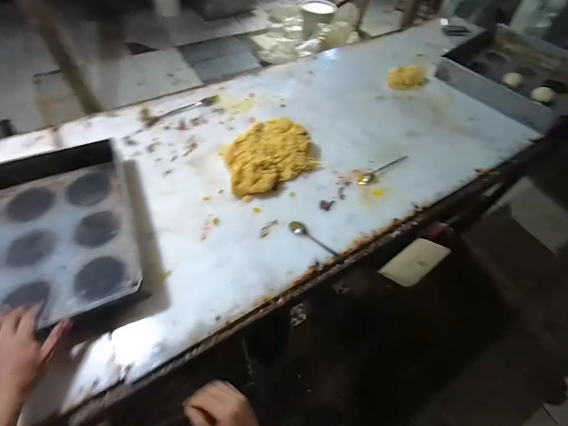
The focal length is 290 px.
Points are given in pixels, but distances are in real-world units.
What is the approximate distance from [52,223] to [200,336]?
1.342ft

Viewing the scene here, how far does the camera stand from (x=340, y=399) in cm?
132.0

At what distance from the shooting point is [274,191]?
0.71m

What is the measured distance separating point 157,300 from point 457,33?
1571mm

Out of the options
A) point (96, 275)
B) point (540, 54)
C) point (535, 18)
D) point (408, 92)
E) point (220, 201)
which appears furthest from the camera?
point (535, 18)

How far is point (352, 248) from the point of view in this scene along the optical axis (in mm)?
634

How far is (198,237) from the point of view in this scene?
62.8cm

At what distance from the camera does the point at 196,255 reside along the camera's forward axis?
1.986ft

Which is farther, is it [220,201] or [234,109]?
[234,109]

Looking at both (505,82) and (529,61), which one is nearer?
(505,82)

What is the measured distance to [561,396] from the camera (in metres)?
1.56

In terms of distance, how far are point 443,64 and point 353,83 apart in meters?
0.34

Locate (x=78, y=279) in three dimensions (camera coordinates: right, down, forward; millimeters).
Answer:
(-393, 128, 560)

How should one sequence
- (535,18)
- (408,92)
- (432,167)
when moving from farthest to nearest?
(535,18), (408,92), (432,167)

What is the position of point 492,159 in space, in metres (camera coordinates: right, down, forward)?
(0.609, -0.157, 0.856)

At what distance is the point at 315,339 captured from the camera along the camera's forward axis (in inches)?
48.31

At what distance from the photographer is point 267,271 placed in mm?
601

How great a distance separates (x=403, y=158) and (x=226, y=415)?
28.00 inches

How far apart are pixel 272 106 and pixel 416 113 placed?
0.47 metres

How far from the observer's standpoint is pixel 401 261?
1.02 meters

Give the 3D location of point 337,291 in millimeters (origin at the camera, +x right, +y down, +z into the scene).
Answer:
(224, 327, 1220)

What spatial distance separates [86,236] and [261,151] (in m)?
0.42

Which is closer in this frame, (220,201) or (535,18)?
(220,201)
